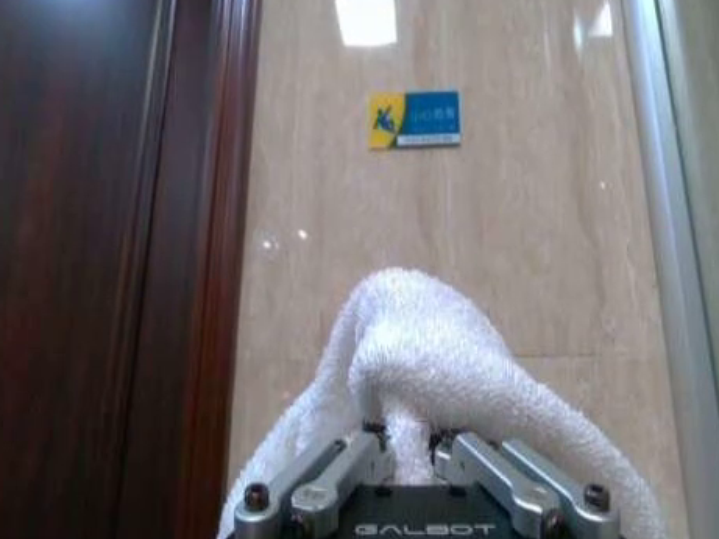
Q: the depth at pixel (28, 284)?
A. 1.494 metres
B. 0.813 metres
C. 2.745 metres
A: B
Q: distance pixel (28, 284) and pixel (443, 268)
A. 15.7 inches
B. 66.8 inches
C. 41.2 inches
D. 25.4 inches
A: D
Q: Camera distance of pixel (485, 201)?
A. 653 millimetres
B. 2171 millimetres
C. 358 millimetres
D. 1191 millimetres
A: A
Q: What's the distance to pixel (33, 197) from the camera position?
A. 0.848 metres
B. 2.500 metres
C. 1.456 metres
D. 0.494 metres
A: A
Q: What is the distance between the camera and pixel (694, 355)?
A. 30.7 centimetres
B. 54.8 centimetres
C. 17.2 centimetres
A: B
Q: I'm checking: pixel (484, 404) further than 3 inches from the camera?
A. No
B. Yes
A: B
